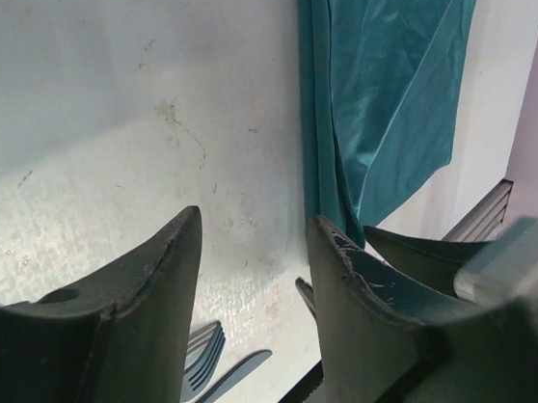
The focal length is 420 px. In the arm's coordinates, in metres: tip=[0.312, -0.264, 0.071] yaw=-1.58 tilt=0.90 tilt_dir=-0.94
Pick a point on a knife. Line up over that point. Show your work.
Knife: pixel (240, 369)
Where the gripper would land: (156, 175)
Gap right in the picture: about 0.048 m
Gap up in the picture: about -0.160 m
Picture right, in the arm's axes = (cos(yaw), sin(yaw)) = (cos(-1.58), sin(-1.58)) = (-0.009, -1.000)
Picture up, in the arm's axes = (-sin(yaw), cos(yaw)) = (1.000, -0.009)
Move = gap right * picture right + gap up * picture up = 0.048 * (-0.009, -1.000) + (-0.160) * (1.000, -0.009) = (-0.160, -0.047) m
Target = tip + move = (0.312, -0.264) + (-0.160, -0.047) = (0.152, -0.311) m
Length of the move = sqrt((-0.160)^2 + (-0.047)^2) = 0.167 m
Already lined up (within 0.02 m)? 0.167 >= 0.02, so no
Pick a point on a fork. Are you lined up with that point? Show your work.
Fork: pixel (198, 373)
Where the gripper would land: (156, 175)
Gap right in the picture: about 0.007 m
Gap up in the picture: about -0.122 m
Picture right, in the arm's axes = (cos(yaw), sin(yaw)) = (cos(-1.58), sin(-1.58)) = (-0.009, -1.000)
Picture up, in the arm's axes = (-sin(yaw), cos(yaw)) = (1.000, -0.009)
Move = gap right * picture right + gap up * picture up = 0.007 * (-0.009, -1.000) + (-0.122) * (1.000, -0.009) = (-0.122, -0.006) m
Target = tip + move = (0.312, -0.264) + (-0.122, -0.006) = (0.190, -0.270) m
Length of the move = sqrt((-0.122)^2 + (-0.006)^2) = 0.122 m
Lined up (within 0.02 m)? 0.122 >= 0.02, so no
